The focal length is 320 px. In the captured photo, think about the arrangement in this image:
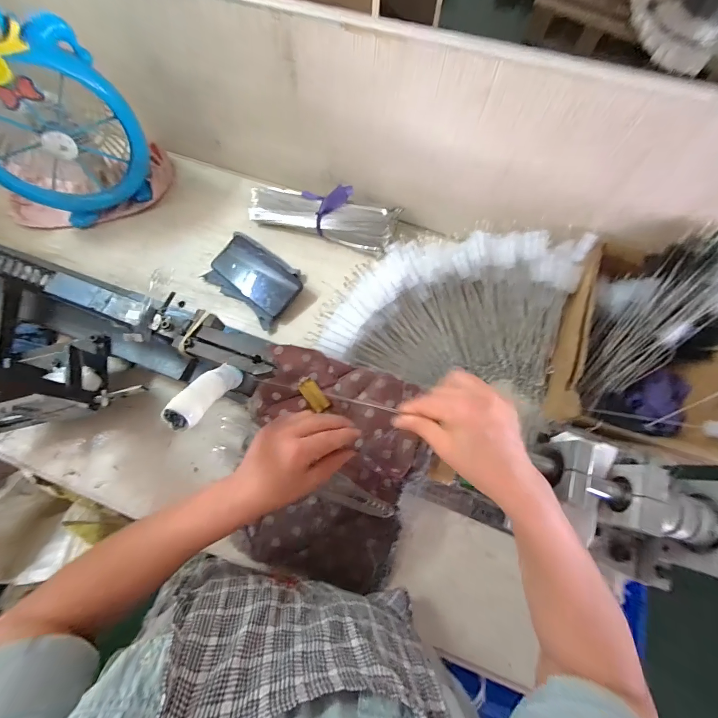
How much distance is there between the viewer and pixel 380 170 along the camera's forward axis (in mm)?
529

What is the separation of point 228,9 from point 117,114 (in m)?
0.255

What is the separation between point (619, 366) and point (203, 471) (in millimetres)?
627

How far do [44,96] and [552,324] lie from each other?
806 millimetres

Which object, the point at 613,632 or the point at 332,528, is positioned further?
the point at 332,528

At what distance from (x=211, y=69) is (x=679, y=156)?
636 millimetres

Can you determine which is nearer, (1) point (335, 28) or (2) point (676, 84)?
(2) point (676, 84)

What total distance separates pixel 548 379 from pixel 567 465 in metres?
0.214

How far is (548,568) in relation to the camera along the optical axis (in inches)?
10.64

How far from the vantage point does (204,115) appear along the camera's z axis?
56.5cm

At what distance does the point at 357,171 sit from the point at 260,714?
642 mm

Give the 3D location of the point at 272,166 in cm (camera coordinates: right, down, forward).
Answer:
(-16.6, -37.0, 61.3)

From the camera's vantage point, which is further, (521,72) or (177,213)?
(177,213)

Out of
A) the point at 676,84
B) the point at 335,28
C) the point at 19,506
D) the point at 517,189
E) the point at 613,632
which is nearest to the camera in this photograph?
the point at 613,632

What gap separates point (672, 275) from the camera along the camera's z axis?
1.421 ft

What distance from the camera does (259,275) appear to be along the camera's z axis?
538 millimetres

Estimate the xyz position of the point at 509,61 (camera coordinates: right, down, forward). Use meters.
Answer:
(0.164, -0.324, 0.346)

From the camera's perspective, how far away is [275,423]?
0.327m

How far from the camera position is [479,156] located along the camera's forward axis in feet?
1.478

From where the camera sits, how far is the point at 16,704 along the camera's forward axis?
194mm

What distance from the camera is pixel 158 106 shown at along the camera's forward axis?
0.573m

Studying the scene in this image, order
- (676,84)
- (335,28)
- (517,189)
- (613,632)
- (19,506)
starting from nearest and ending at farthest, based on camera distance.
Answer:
(613,632) → (676,84) → (335,28) → (517,189) → (19,506)

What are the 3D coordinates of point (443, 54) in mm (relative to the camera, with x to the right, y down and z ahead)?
(96, -344, 361)
